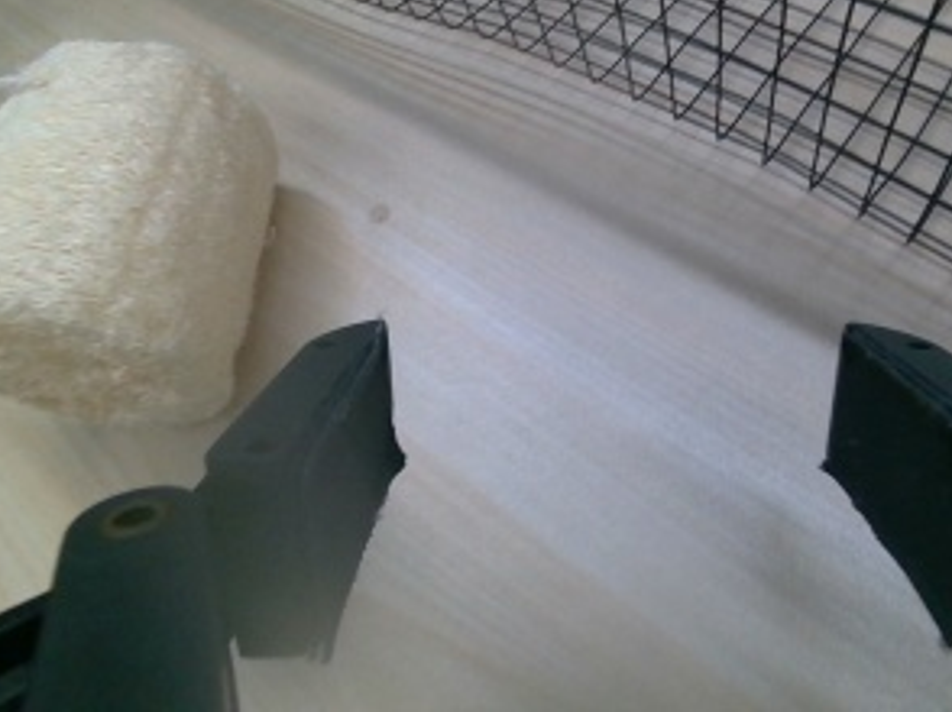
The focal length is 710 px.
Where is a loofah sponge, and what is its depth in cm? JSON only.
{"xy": [63, 283], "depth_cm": 12.7}
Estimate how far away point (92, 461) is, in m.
0.176
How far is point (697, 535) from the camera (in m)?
0.141
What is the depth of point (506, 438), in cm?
15.8
